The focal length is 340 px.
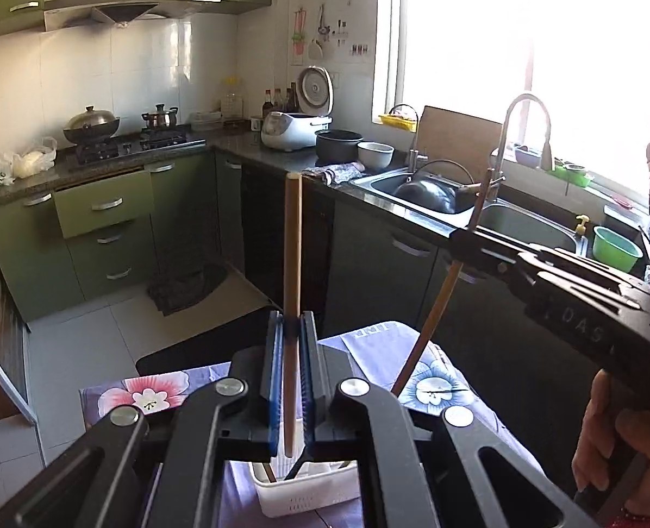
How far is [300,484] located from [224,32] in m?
2.485

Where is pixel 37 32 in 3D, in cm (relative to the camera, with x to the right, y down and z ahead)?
(-157.4, -128.1, 97.5)

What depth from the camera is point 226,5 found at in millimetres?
1507

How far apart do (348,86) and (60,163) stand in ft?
5.227

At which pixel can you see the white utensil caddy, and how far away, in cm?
[308, 496], 28.6 cm

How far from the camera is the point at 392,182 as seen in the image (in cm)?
123.0

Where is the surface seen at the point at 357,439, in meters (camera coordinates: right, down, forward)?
(0.009, 0.041, 0.070)

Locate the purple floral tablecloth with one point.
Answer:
(437, 384)

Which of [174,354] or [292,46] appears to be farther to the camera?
[292,46]

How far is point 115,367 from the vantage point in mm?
1273

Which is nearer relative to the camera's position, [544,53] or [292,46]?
[544,53]

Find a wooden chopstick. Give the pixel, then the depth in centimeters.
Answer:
[292,255], 12.4 centimeters

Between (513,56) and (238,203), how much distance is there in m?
1.486

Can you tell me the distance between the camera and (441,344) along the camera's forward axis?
968 millimetres

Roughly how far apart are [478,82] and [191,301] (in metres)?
1.828

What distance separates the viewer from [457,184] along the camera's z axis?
3.914 ft

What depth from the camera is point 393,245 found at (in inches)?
39.21

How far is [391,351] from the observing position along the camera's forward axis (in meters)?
0.597

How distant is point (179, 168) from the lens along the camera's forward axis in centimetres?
152.9

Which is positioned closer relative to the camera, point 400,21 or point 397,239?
point 397,239
